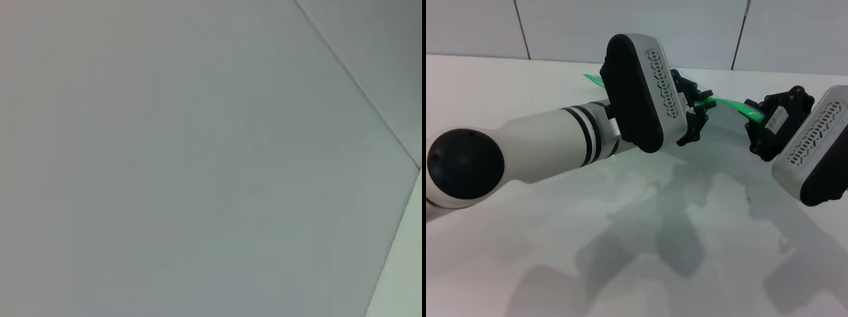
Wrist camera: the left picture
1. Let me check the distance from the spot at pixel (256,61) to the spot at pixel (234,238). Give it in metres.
About 0.115 metres
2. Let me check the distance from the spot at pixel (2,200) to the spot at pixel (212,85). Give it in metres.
About 0.153 metres
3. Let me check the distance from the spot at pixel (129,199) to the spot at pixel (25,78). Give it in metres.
About 0.080 metres
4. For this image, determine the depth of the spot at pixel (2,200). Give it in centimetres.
About 40.2 centimetres
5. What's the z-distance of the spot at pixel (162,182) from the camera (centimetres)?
About 46.3 centimetres
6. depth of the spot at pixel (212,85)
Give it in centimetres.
About 49.9 centimetres
